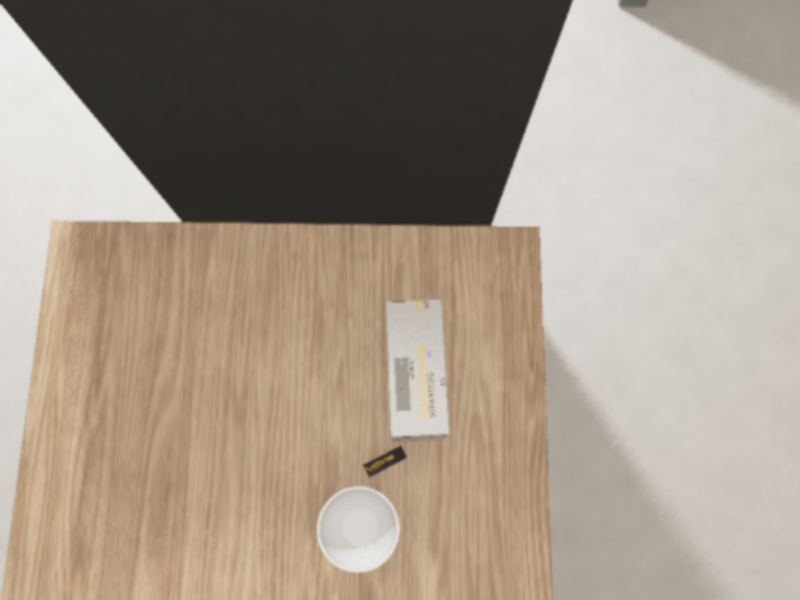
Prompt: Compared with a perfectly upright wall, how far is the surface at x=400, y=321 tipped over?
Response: 90°

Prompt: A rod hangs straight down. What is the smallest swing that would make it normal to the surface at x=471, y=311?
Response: 0°

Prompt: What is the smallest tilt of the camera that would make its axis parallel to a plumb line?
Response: 14°

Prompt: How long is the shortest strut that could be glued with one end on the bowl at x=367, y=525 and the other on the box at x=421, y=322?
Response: 6.0 centimeters

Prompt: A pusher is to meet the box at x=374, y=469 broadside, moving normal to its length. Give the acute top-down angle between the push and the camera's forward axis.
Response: 27°

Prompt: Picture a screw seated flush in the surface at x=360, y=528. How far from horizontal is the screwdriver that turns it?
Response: 90°

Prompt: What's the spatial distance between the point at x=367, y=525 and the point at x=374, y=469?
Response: 6.6 centimeters

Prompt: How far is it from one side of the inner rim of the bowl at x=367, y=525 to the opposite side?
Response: 8.8 centimeters

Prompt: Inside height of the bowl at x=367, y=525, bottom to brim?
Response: 3.3 centimeters

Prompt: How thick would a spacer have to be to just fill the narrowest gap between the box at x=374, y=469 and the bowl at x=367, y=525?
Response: 1.8 centimeters

